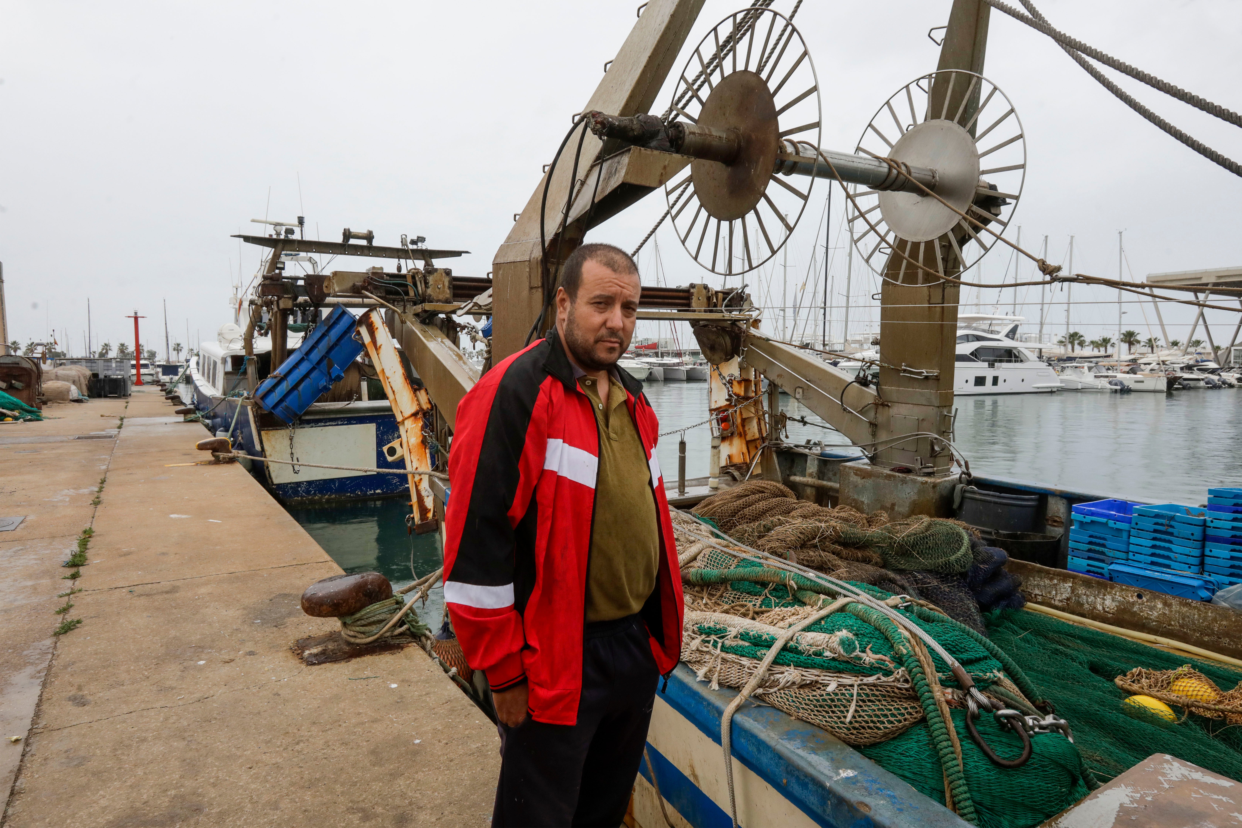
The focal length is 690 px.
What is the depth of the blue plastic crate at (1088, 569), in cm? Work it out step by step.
Endpoints: (1067, 563), (1108, 574)
Real size ≈ 30.7 cm
Size in the image = sqrt((1108 - 1067)^2 + (574 - 563)^2) = 42 px
Depth = focal length * real size / size in the image = 690 * 30.7 / 42 = 504.4 cm
